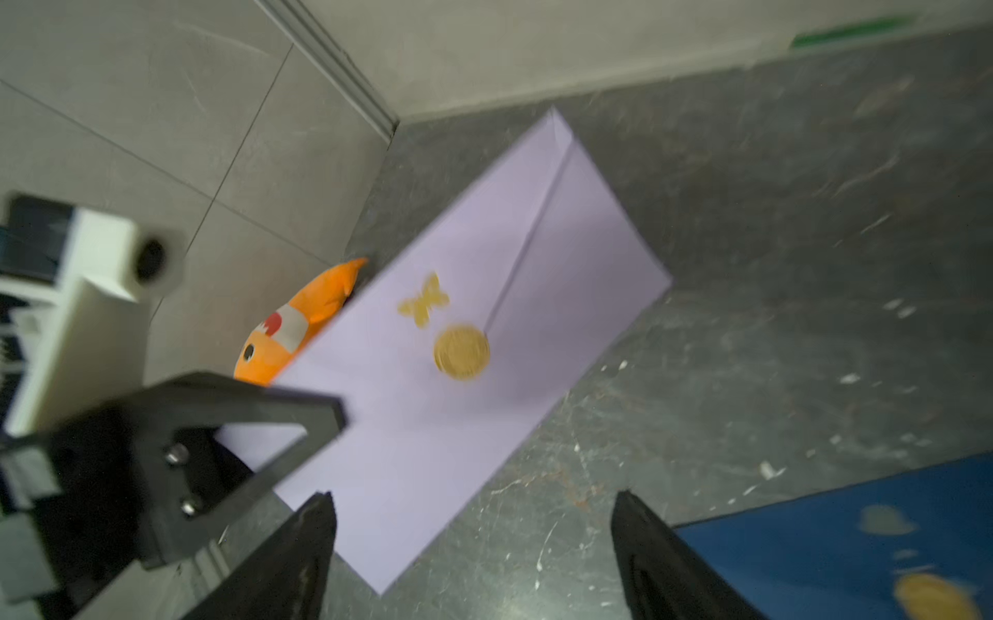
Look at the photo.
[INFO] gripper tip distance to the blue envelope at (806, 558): 24.8 centimeters
